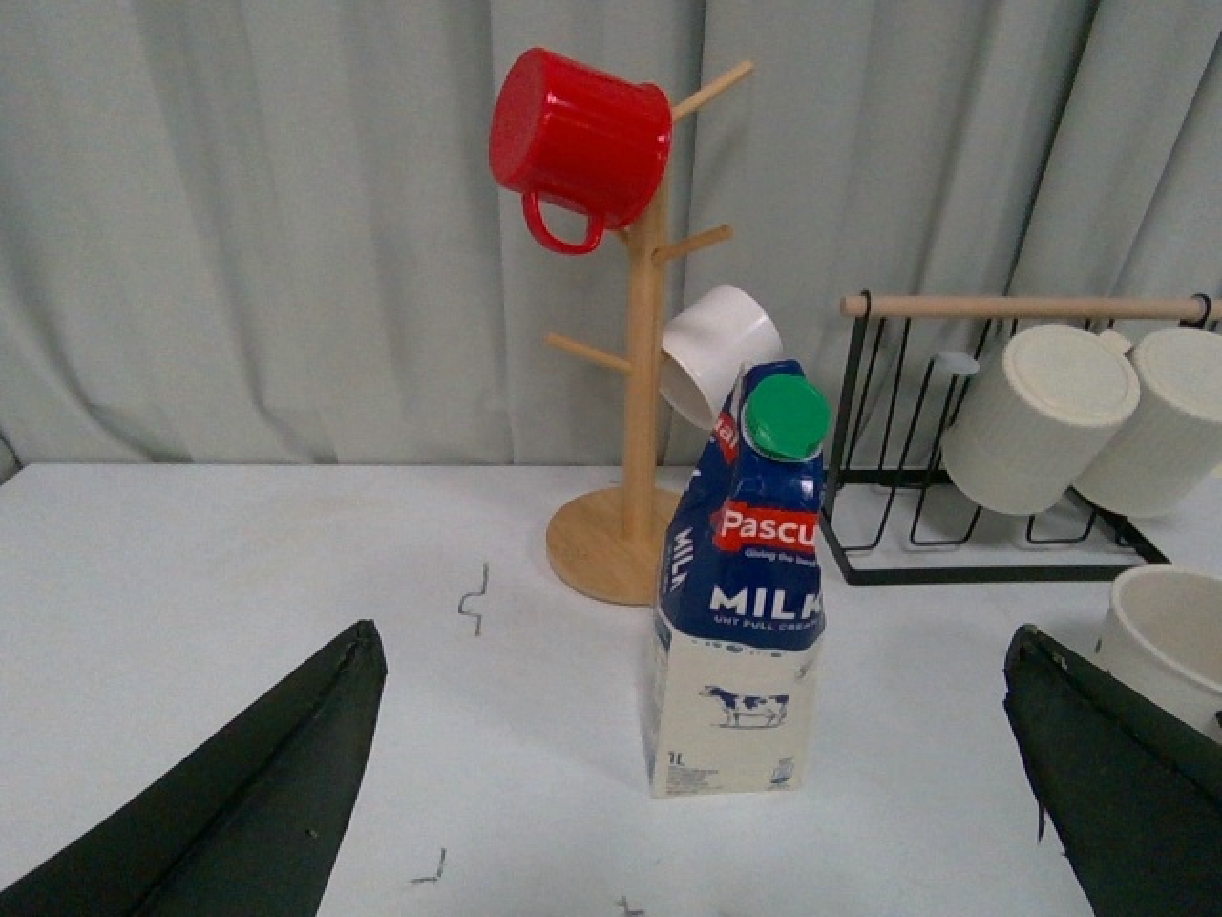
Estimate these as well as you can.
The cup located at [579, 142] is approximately 9 centimeters in width.
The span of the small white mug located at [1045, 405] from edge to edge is 8 centimeters.
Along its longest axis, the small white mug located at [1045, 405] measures 13 centimeters.
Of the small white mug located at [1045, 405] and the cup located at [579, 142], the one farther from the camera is the small white mug.
